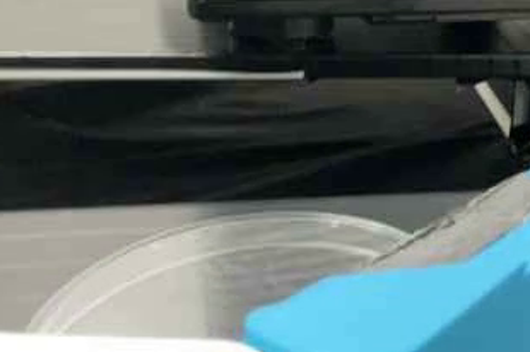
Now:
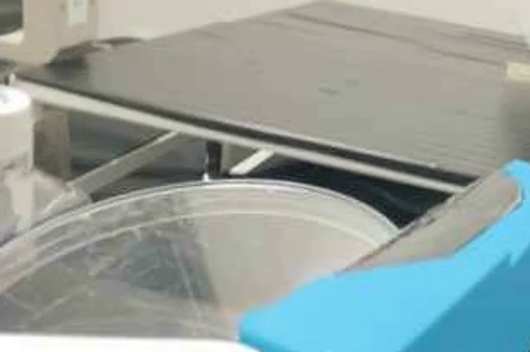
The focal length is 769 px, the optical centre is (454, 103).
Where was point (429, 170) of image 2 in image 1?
[29, 59]
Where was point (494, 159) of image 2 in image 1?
[107, 39]
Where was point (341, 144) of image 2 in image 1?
out of view
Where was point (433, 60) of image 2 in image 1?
out of view
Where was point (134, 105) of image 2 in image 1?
out of view
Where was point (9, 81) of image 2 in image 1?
out of view
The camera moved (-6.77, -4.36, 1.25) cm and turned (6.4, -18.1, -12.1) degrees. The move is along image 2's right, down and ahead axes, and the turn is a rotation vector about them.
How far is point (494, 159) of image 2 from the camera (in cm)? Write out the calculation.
In image 1: (107, 39)
Lens distortion: small
With the camera's turn undone = (107, 39) rotated by (-6.4, 18.1, 12.1) degrees = (381, 86)
Shift in x = 381 - 494 = -113 px
Pixels from centre = 381 - 454 = -73 px
Depth = (focal length * move right - pixels from centre * move ahead) / shift = (769 * (-6.77) - (-73) * 1.25) / (-113) = (-5206.13 - (-91.25)) / (-113) = -5114.88 / (-113) = 45.3 cm
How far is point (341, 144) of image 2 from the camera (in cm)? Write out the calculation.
In image 1: out of view, so can't triangulate
Depth by eye: about 43.3 cm
